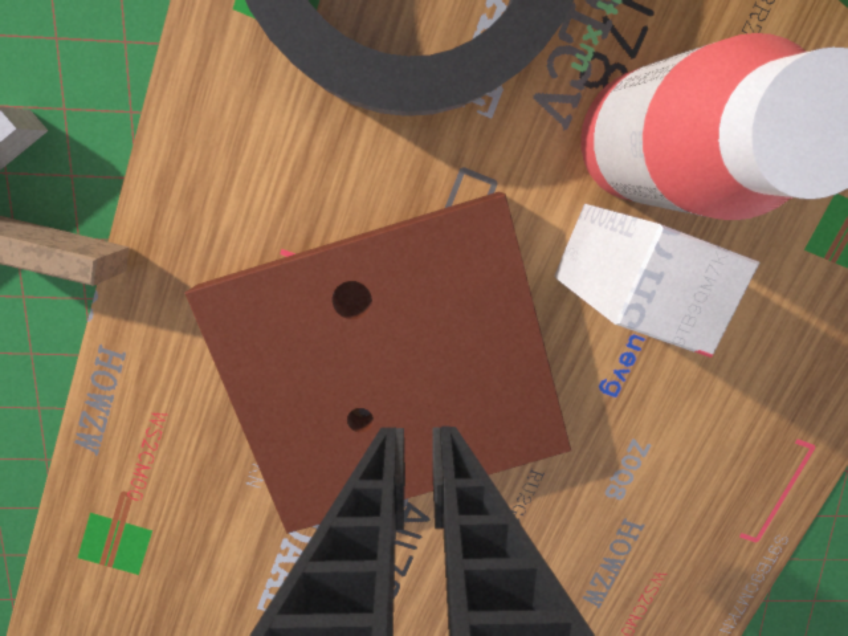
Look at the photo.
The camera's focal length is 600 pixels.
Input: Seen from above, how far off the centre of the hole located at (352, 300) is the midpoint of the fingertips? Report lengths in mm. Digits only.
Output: 35
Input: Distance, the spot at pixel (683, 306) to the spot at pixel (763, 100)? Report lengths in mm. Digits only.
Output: 57
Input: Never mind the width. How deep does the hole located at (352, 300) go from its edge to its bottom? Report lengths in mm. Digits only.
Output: 12
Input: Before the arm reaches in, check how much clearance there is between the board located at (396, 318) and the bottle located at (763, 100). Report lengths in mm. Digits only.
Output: 32
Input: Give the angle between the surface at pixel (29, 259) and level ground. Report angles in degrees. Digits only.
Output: 0
